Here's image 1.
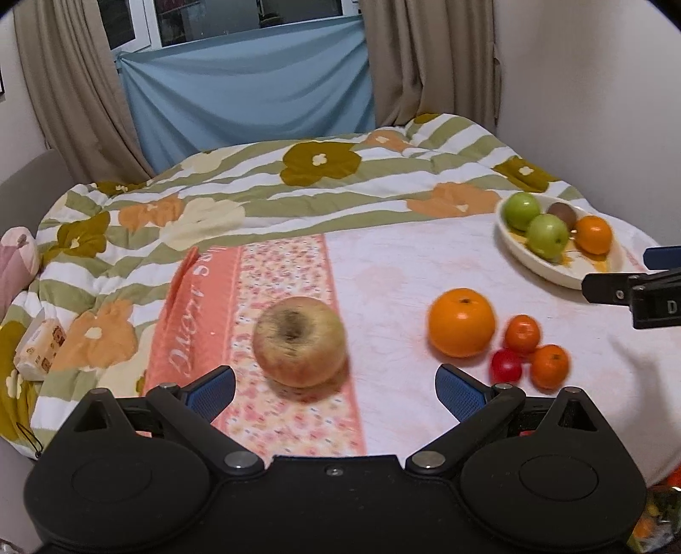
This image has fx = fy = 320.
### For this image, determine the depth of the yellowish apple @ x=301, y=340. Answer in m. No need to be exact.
0.22 meters

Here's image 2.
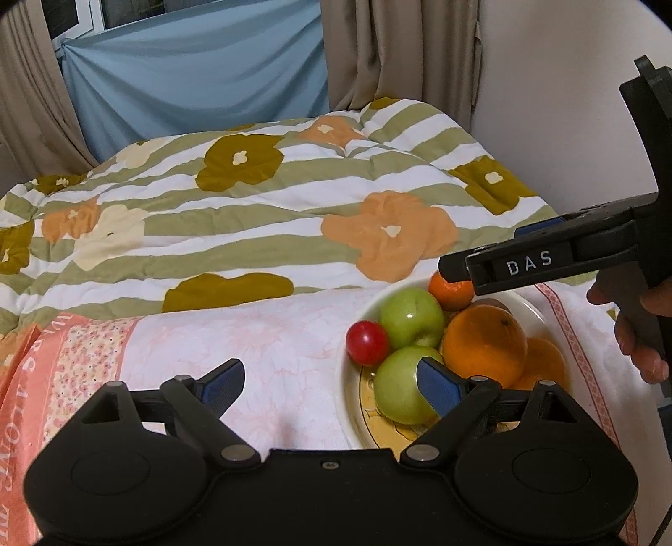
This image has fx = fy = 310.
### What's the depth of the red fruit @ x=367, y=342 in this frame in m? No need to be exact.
0.21 meters

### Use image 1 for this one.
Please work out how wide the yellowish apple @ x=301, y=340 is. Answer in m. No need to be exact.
0.07 meters

